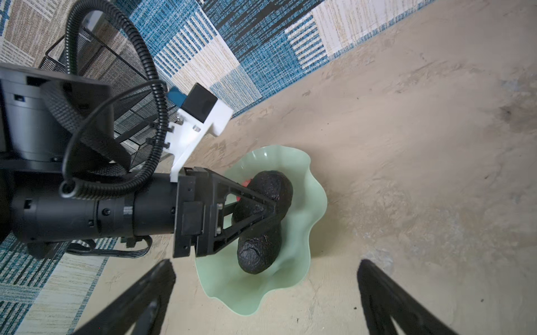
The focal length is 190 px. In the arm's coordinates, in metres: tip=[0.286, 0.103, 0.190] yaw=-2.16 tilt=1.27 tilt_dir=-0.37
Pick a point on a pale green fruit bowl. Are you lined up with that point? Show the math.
Pale green fruit bowl: at (239, 289)
Where the gripper would land, going straight down: (356, 310)
Error right in the image: about -0.127 m
Error up in the image: about 0.027 m
Image right, in the arm's axes = (cos(yaw), sin(yaw)) = (cos(-2.16), sin(-2.16)) = (-0.556, -0.831)
Image up, in the arm's axes = (-sin(yaw), cos(yaw)) = (0.831, -0.556)
Move = error right * image right + error up * image up = -0.127 * (-0.556, -0.831) + 0.027 * (0.831, -0.556) = (0.093, 0.091) m
Goal = tip + move = (0.286, 0.103) + (0.093, 0.091) = (0.379, 0.194) m
Distance to move = sqrt(0.093^2 + 0.091^2) = 0.130 m
Lined up (within 0.02 m)? 0.130 >= 0.02, so no
